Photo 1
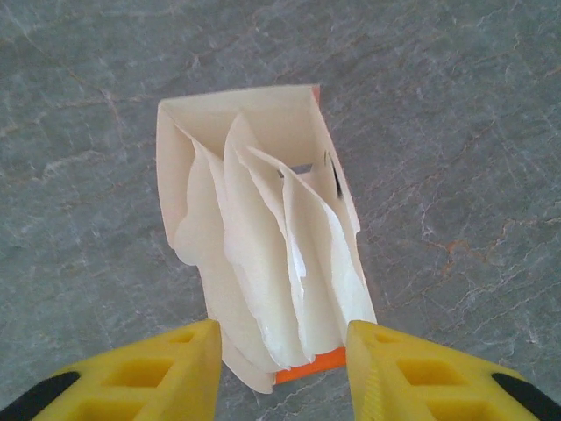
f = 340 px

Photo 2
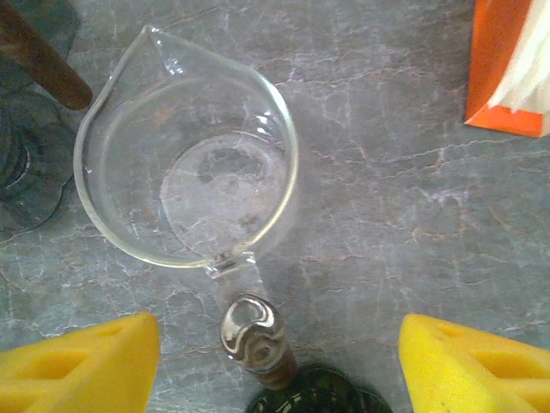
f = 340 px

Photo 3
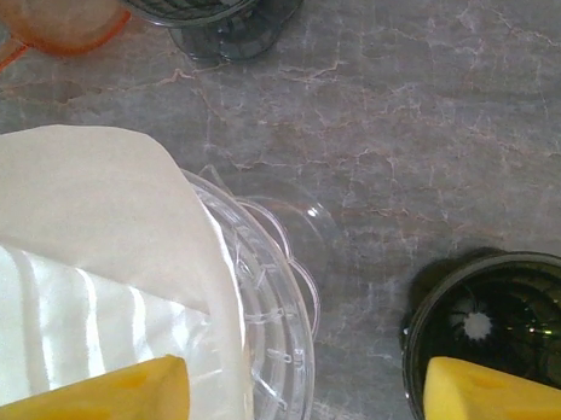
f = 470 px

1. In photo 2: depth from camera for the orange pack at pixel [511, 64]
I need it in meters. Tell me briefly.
Around 0.178 metres.
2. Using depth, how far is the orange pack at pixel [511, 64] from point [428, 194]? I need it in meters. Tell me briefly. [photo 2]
It comes to 0.085 metres.
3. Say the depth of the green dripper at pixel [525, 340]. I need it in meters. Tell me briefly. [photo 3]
0.263 metres from the camera.
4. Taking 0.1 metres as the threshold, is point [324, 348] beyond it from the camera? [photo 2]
yes
